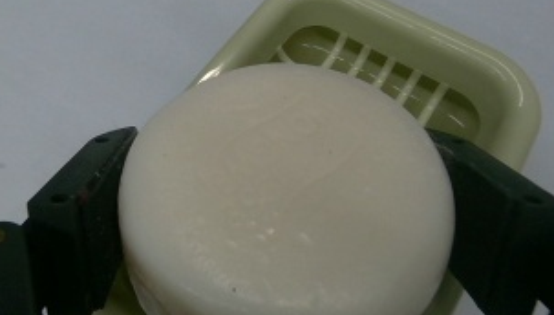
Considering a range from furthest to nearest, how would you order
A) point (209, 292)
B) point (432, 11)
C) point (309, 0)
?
point (432, 11)
point (309, 0)
point (209, 292)

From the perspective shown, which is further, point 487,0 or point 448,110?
point 487,0

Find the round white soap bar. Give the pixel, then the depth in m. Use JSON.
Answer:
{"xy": [287, 215], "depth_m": 0.067}

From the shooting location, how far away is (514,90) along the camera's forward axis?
4.41 inches

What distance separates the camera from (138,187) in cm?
7.0

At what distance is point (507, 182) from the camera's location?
7.6 centimetres

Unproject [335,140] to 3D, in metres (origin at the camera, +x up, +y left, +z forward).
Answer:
(0.003, -0.011, 0.075)

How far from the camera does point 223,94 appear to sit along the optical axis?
0.079 metres

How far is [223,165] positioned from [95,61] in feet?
0.367

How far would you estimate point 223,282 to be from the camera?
61mm

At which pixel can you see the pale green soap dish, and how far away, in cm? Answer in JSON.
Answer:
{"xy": [483, 85], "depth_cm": 11.7}

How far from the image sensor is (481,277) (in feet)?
0.253

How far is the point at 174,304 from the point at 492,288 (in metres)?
0.056

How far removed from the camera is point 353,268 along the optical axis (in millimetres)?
64

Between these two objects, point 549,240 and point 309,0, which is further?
point 309,0

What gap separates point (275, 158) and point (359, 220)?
18 millimetres

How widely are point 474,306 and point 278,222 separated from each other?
8.6 centimetres

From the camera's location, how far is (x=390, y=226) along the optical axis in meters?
0.068

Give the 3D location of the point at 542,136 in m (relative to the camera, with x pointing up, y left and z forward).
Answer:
(0.007, -0.089, 0.142)
